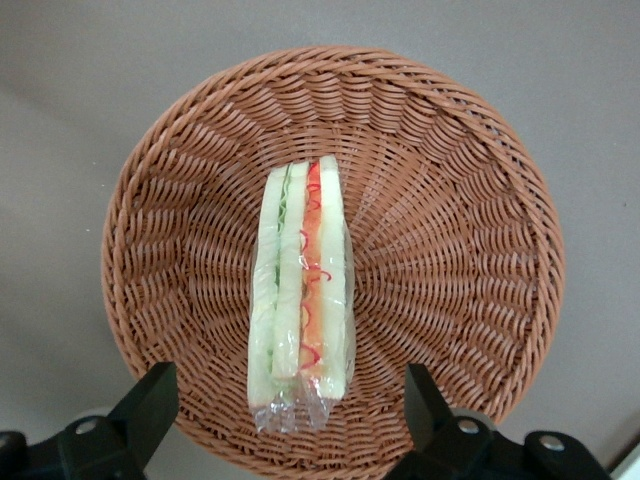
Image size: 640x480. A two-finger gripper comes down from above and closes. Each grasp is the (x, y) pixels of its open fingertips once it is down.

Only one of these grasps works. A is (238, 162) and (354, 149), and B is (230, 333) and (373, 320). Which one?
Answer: B

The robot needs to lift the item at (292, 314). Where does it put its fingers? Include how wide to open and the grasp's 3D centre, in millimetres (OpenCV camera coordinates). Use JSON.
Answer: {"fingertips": [[239, 323], [362, 315]], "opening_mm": 65, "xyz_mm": [-12, 39, 203]}

